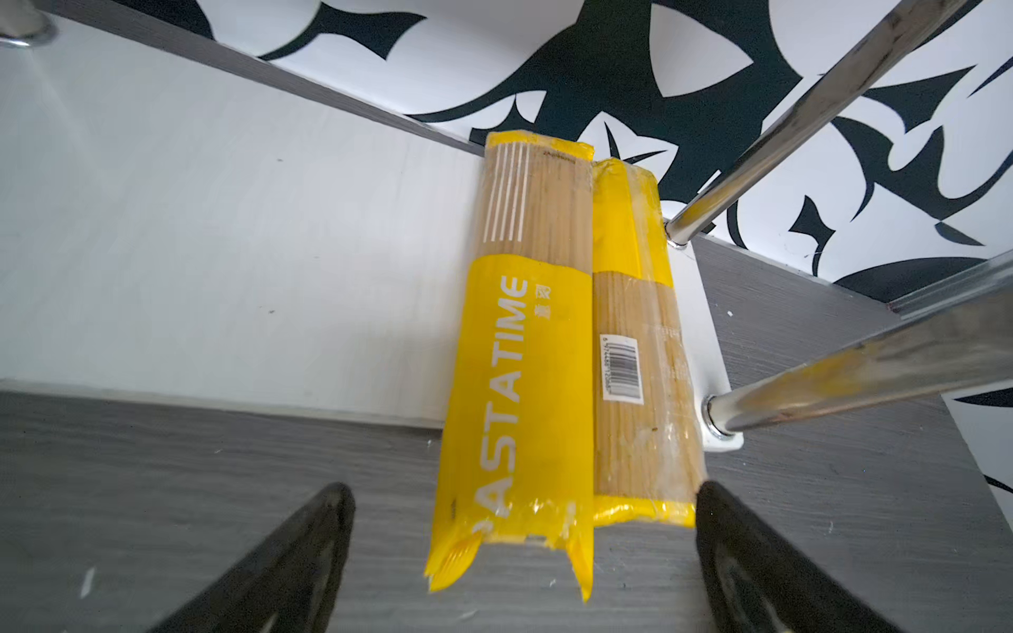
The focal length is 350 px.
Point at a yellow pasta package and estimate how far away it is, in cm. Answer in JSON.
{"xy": [515, 486], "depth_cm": 15.7}
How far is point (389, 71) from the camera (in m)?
0.373
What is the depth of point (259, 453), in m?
0.206
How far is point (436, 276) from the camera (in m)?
0.225
